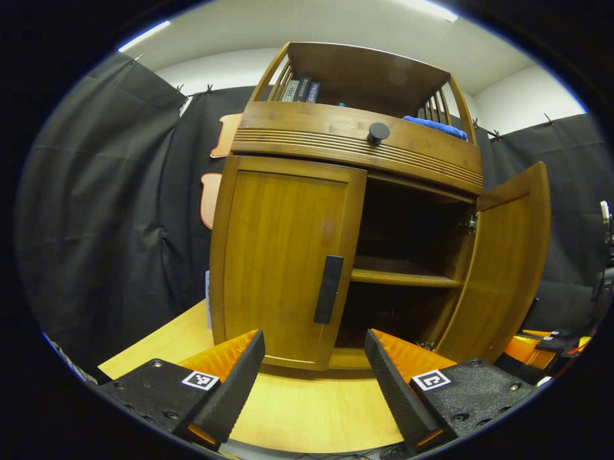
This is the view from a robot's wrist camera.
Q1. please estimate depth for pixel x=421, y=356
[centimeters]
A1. approximately 8.4 centimeters

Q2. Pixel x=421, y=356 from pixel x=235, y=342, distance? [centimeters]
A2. approximately 11.7 centimeters

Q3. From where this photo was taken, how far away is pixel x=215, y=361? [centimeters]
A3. approximately 8.4 centimeters

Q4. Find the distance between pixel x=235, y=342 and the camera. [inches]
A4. approximately 4.4 inches

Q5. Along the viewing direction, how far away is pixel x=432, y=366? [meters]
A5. approximately 0.071 meters

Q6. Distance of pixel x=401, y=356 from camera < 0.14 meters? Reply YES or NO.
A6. YES

